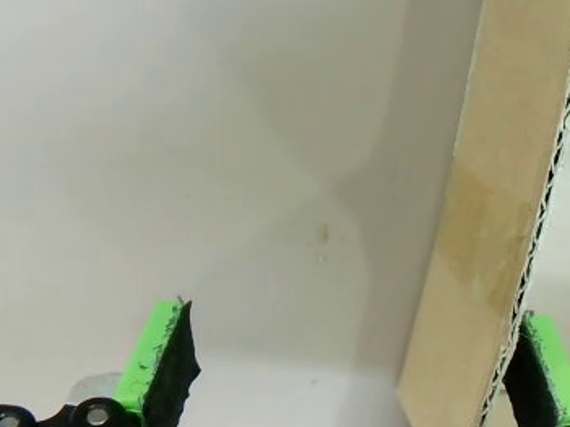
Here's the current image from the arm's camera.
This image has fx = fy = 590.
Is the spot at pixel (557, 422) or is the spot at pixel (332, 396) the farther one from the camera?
The spot at pixel (332, 396) is farther.

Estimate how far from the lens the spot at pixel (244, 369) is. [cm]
Approximately 33.3 centimeters.

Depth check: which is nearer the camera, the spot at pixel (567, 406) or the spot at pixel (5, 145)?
That would be the spot at pixel (567, 406).

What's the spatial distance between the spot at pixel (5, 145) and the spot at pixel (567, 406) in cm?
Approximately 28.0 centimeters.

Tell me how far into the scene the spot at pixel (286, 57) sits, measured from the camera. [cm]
The depth is 28.5 centimeters.

